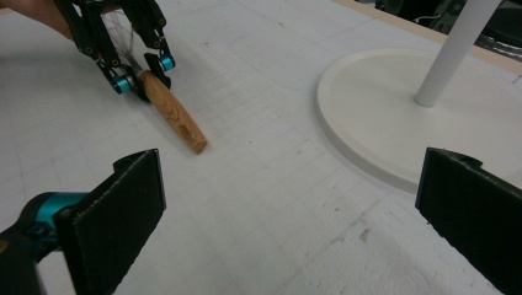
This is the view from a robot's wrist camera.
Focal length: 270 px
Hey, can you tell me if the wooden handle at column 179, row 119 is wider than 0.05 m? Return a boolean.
False
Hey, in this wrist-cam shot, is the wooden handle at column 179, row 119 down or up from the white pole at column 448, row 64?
Down.
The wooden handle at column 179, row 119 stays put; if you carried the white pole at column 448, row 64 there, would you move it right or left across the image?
Left.
